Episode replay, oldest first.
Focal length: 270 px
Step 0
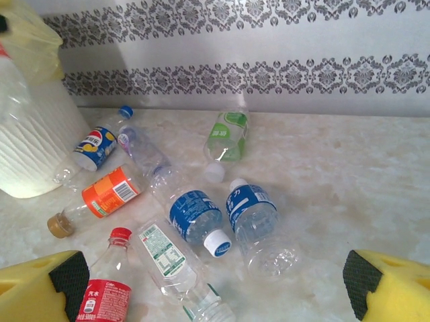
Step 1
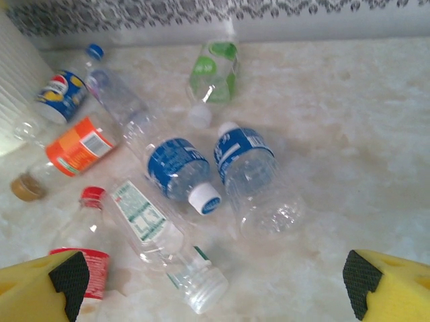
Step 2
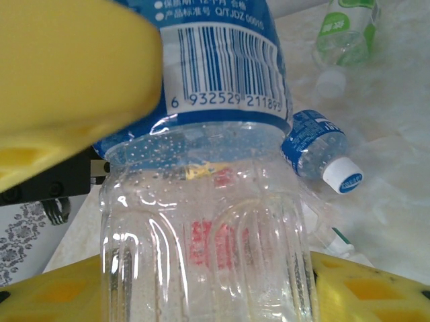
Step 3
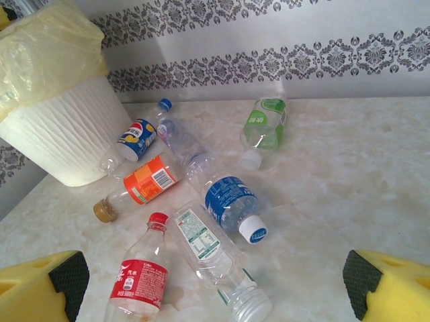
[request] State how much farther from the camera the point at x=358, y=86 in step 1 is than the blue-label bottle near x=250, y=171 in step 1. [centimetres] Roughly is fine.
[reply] 10 centimeters
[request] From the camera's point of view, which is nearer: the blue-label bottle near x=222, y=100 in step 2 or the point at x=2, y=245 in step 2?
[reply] the blue-label bottle near x=222, y=100 in step 2
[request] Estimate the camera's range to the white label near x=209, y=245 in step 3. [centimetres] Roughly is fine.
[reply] 31 centimeters
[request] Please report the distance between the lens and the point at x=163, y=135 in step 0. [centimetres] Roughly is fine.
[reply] 59 centimeters
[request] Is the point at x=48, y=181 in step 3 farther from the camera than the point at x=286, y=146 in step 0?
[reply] yes
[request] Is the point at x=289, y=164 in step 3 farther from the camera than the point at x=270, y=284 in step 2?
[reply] yes
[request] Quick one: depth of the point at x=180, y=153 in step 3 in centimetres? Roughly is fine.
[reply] 48 centimeters
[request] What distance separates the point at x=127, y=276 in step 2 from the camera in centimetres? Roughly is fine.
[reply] 7 centimeters
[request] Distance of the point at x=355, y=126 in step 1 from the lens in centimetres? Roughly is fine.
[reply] 33 centimeters
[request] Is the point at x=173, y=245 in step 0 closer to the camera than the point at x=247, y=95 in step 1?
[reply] yes
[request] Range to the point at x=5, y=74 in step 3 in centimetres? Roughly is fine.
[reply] 40 centimeters
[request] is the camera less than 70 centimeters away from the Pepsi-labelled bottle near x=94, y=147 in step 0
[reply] yes
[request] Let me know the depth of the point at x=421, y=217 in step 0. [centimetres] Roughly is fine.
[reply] 34 centimeters
